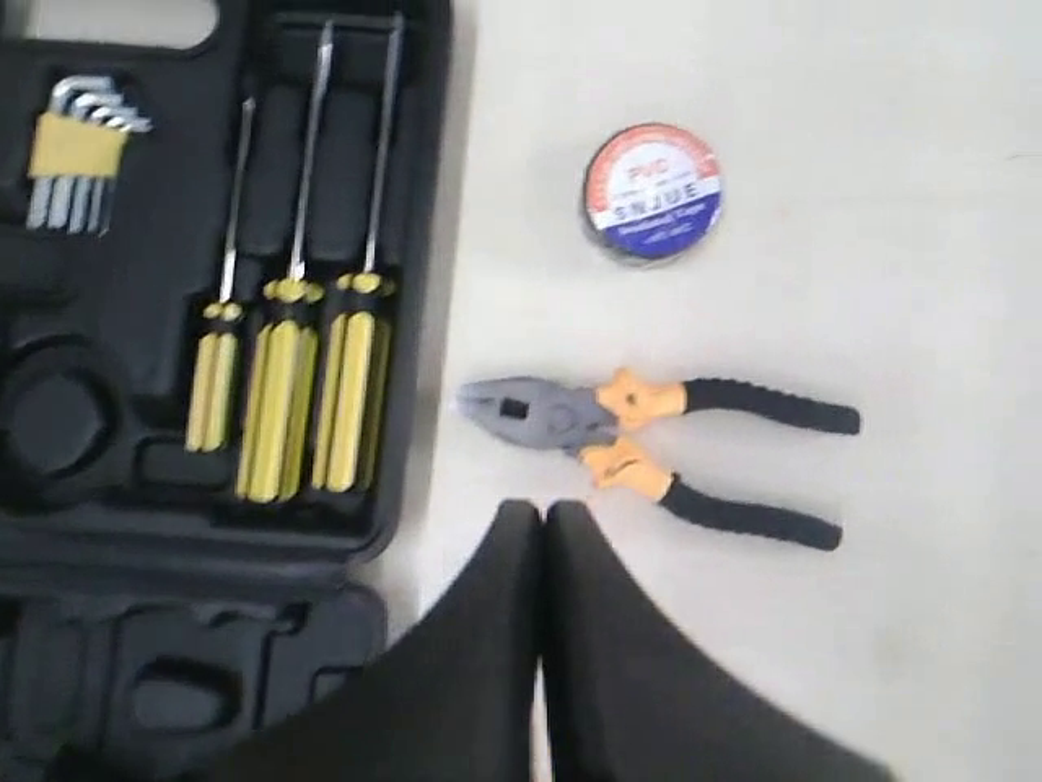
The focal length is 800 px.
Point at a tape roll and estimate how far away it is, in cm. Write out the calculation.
Pixel: (652, 191)
Endpoints: (583, 191), (723, 191)
Size in pixels = 723 - 583 = 140 px
True size ≈ 5.2 cm
Depth = focal length * true size / size in pixels = 800 * 5.2 / 140 = 29.7 cm
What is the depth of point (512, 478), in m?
0.307
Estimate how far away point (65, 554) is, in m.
0.279
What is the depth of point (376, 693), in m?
0.066
